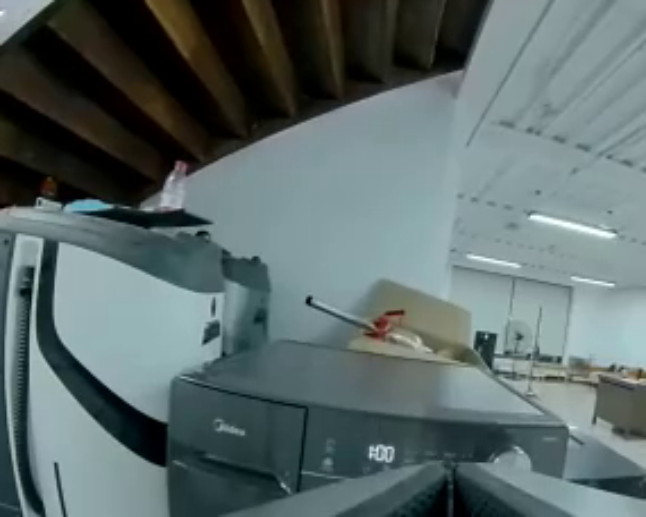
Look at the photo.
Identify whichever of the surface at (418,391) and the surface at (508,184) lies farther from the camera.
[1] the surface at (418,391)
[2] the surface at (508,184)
2
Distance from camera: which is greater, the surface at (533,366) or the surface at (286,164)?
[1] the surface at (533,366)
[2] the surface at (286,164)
1
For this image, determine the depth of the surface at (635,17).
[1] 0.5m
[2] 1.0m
2
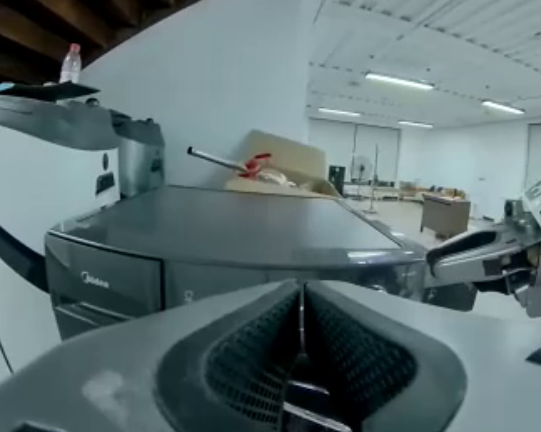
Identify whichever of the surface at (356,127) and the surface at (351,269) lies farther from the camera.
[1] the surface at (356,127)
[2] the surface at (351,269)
1
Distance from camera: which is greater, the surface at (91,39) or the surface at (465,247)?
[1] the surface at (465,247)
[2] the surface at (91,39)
2
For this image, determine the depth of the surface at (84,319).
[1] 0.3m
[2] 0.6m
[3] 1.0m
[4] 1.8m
1
